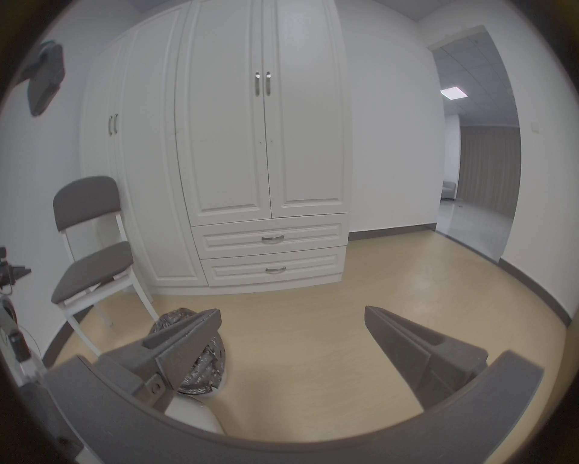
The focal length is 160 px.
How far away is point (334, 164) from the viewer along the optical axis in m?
0.667

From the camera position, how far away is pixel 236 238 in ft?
2.410

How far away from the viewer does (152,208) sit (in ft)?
2.016

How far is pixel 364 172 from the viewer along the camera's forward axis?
1.204 meters

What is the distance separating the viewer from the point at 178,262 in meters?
0.738

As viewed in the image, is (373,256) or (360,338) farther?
(373,256)

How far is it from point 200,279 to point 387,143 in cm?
175.2

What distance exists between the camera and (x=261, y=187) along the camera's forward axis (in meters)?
0.668

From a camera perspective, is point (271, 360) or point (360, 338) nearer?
point (271, 360)

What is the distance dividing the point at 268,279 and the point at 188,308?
505 mm

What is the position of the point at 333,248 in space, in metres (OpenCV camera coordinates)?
(0.236, 0.085, 0.828)

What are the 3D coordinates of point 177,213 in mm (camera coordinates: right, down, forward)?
(-535, -88, 647)

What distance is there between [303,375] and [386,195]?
1498mm

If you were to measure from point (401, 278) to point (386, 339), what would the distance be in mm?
1119

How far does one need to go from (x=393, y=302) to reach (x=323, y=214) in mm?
635

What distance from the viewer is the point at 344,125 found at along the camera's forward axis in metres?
0.604

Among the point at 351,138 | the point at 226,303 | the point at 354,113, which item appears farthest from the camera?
the point at 354,113

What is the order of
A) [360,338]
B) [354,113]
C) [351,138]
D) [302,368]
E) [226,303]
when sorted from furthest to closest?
[354,113]
[226,303]
[351,138]
[360,338]
[302,368]

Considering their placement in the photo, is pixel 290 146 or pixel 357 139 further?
pixel 357 139

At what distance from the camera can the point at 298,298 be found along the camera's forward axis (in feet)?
2.743

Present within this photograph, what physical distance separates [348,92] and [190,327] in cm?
89.5

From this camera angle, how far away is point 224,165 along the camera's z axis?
609 millimetres

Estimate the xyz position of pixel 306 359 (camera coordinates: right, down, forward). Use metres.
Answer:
(0.067, 0.498, 0.509)
